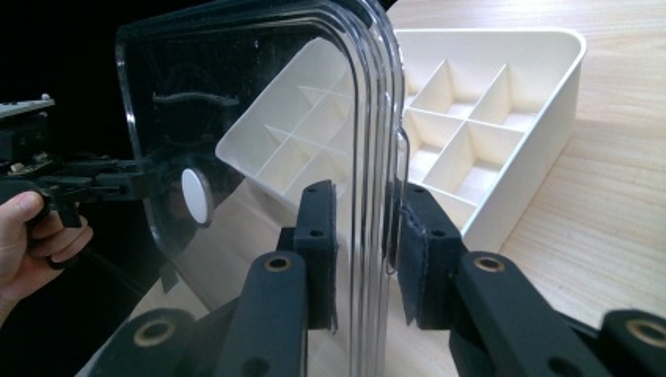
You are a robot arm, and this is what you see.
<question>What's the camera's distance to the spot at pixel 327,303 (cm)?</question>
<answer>It's roughly 7.7 centimetres from the lens.</answer>
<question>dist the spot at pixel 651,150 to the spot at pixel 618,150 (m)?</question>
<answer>That's roughly 0.017 metres.</answer>
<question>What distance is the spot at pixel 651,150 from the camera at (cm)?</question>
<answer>Looks like 22.8 centimetres.</answer>
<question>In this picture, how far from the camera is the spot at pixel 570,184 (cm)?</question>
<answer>About 24.0 centimetres.</answer>
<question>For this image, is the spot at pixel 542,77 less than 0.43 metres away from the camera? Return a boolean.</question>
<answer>True</answer>
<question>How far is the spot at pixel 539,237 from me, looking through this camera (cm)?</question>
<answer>About 23.0 centimetres.</answer>
